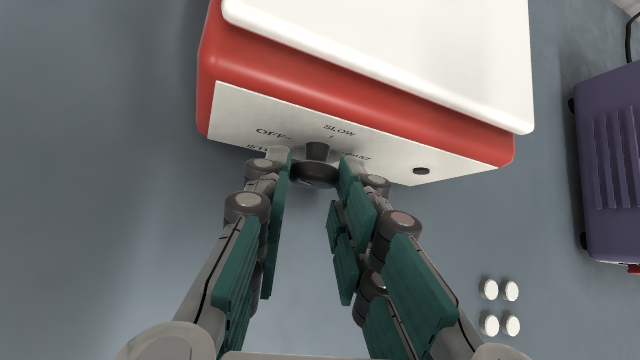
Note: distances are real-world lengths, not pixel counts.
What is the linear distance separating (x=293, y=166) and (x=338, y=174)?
0.024 meters

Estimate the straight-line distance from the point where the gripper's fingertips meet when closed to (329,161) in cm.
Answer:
4.8

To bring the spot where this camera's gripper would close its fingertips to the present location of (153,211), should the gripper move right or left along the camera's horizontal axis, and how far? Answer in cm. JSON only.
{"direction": "left", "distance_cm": 9.2}

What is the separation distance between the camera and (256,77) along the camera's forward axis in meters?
0.106

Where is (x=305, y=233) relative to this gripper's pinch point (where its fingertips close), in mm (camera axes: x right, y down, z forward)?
(-6, 24, 53)

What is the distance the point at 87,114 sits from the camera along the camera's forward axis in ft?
0.527

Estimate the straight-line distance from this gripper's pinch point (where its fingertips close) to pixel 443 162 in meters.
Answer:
0.080

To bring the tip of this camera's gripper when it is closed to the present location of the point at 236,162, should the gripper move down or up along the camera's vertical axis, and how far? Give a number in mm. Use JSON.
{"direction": "up", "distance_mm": 26}

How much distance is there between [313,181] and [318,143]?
0.021m

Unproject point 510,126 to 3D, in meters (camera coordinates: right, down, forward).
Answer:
(0.097, -0.027, 0.145)

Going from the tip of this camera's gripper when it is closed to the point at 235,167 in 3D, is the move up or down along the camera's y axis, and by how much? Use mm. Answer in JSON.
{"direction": "up", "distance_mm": 22}

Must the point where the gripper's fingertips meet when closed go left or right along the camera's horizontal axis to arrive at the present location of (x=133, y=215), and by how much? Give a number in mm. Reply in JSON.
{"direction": "left", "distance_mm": 101}

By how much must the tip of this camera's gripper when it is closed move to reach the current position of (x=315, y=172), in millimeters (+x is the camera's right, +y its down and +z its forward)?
(2, -18, -7)

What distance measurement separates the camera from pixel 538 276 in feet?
0.968

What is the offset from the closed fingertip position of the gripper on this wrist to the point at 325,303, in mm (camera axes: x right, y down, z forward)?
(8, 72, 50)

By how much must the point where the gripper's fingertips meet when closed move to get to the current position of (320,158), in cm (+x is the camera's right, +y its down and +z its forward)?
(0.5, -2.5, 0.3)

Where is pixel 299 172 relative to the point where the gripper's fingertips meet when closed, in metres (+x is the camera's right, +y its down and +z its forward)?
(-0.006, -0.018, -0.006)

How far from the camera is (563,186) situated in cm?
34.0

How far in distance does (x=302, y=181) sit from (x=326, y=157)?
20 millimetres

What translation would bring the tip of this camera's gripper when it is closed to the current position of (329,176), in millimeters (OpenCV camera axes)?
(9, -16, -5)
